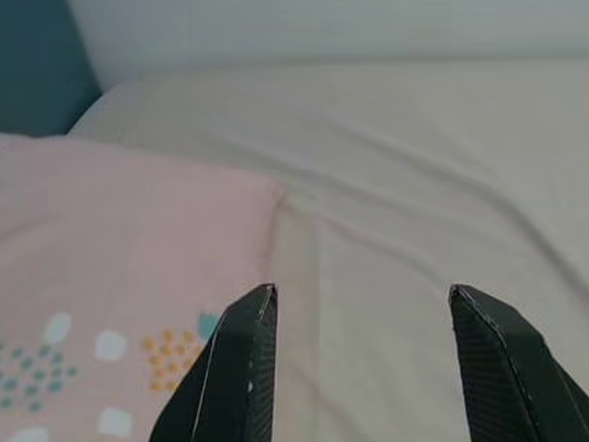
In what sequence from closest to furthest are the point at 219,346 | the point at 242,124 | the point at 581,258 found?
the point at 219,346
the point at 581,258
the point at 242,124

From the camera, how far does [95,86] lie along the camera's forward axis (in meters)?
0.929

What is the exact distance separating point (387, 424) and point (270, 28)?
683mm

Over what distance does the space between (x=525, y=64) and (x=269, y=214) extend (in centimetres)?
50.4

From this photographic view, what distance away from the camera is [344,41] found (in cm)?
91.5

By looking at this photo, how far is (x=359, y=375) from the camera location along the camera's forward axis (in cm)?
46.6

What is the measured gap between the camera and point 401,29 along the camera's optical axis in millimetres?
892

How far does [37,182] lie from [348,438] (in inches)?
12.86

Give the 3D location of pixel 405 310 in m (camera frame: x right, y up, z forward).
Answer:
(0.103, -0.083, 0.514)

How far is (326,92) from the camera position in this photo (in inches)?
32.77

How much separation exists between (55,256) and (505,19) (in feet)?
2.484

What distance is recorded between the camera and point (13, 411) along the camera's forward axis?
0.314 m

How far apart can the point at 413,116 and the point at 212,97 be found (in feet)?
0.990

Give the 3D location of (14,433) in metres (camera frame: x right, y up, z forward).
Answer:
(-0.150, -0.114, 0.305)

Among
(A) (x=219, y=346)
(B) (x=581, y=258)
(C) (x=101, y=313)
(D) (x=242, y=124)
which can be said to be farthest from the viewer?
(D) (x=242, y=124)

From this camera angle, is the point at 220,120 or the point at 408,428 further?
the point at 220,120

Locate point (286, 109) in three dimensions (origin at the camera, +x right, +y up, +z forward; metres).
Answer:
(-0.010, 0.159, 0.810)

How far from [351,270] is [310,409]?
0.510ft

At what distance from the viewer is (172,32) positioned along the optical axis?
924mm

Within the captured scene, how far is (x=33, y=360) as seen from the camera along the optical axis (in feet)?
1.120

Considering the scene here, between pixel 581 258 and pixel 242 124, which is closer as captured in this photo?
pixel 581 258

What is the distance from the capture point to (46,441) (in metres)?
0.304

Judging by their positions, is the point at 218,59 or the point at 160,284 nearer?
the point at 160,284
